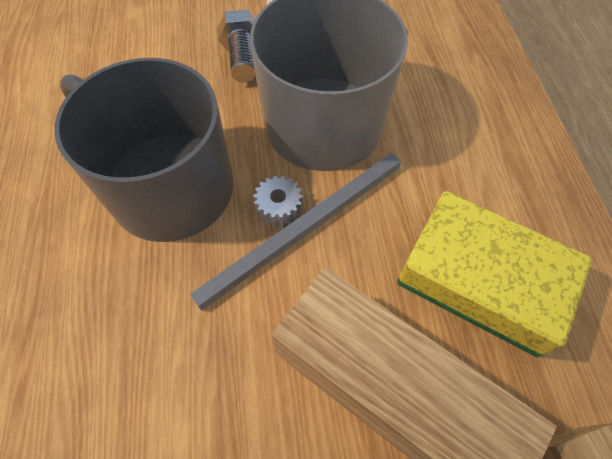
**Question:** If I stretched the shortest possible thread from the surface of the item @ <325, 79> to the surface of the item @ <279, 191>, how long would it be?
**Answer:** 2.0 centimeters

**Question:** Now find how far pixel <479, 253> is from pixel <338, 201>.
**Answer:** 9.4 centimeters

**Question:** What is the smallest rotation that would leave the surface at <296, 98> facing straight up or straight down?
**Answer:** 88 deg

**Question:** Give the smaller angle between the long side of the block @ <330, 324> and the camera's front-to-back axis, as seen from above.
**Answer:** 53 deg

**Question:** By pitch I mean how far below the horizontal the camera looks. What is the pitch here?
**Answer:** 62 deg

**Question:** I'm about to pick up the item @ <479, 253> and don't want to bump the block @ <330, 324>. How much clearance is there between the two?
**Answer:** 3.4 centimeters

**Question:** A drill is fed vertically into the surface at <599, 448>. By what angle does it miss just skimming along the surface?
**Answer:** 90 deg

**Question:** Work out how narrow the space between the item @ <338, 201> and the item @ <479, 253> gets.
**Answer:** 4.1 centimeters

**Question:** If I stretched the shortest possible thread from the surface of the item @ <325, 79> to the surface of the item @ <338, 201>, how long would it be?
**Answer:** 1.2 centimeters

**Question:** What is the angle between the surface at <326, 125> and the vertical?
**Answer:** 2 deg

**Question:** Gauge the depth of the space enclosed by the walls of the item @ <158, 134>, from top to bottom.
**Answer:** 6.7 centimeters

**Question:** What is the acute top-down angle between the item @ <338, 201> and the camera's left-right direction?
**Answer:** 39 deg

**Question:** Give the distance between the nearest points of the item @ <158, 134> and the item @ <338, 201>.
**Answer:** 3.6 centimeters

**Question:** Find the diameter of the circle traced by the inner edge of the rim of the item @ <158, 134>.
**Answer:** 8.4 centimeters

